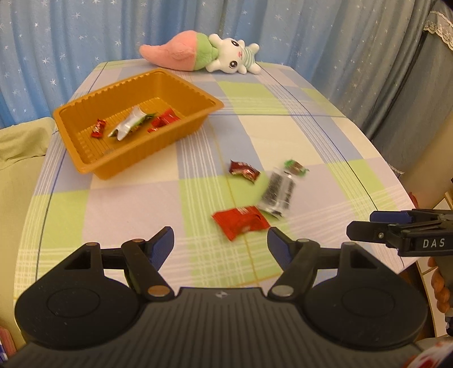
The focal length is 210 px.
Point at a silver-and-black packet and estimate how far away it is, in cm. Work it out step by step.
Pixel: (277, 192)
Opposite edges: (267, 187), (290, 198)
Size in pixels = sqrt((290 - 267)**2 + (198 - 187)**2) = 25 px
True size ~ 4.0 cm
Distance from the camera = focal length * true size / size in pixels = 210 * 4.0 / 25 = 33.6 cm
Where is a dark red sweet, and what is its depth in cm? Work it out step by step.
Pixel: (244, 170)
Opposite edges: (229, 165), (258, 176)
Size in pixels = sqrt((258 - 229)**2 + (176 - 165)**2) = 31 px
True size ~ 5.1 cm
Distance from the camera = focal length * true size / size in pixels = 210 * 5.1 / 31 = 34.5 cm
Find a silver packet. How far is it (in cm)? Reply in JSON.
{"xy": [129, 124], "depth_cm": 35.6}
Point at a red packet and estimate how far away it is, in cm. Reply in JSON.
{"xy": [241, 221], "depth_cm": 26.8}
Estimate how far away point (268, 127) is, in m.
0.455
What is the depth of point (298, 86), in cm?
66.0
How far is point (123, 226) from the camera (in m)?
0.261
